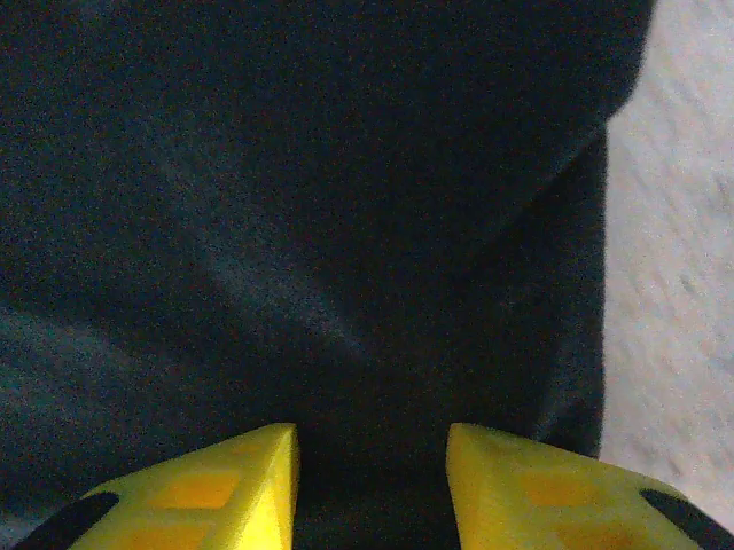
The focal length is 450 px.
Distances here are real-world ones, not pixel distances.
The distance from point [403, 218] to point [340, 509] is 6.8 cm.
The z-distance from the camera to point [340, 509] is 10.4 cm.
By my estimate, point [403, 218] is 8.9 cm from the camera.
